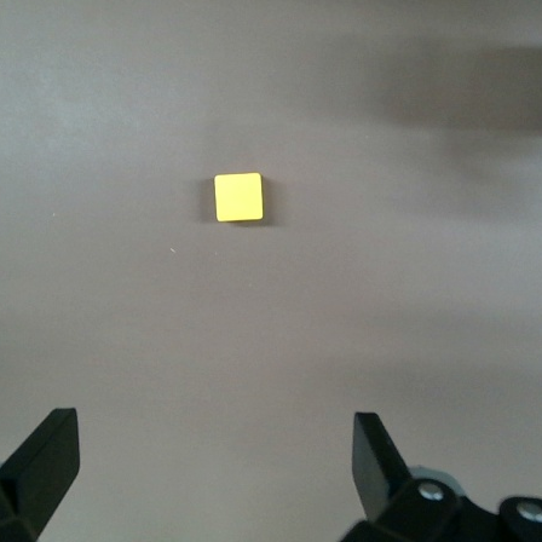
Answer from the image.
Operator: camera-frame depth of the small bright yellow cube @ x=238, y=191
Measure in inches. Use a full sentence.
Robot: From the lens, the small bright yellow cube @ x=238, y=191 is about 19.9 inches away.
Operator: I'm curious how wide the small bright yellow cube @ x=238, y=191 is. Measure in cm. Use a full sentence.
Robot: The small bright yellow cube @ x=238, y=191 has a width of 5.0 centimeters.
